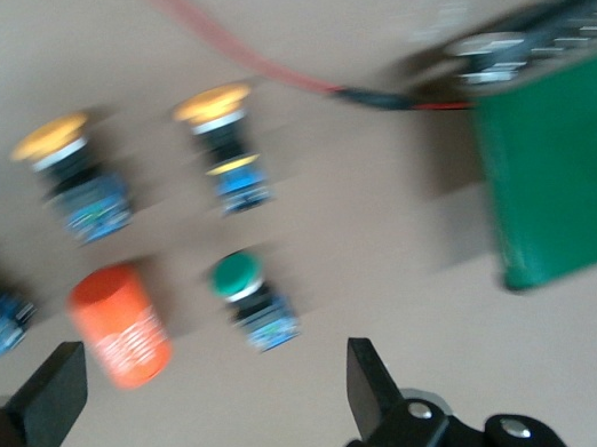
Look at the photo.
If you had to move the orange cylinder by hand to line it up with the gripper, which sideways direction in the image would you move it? Right
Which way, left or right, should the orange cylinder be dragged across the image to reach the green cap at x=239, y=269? Right
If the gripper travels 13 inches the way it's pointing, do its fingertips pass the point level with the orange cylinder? Yes
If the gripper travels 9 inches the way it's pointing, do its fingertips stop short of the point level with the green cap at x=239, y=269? No
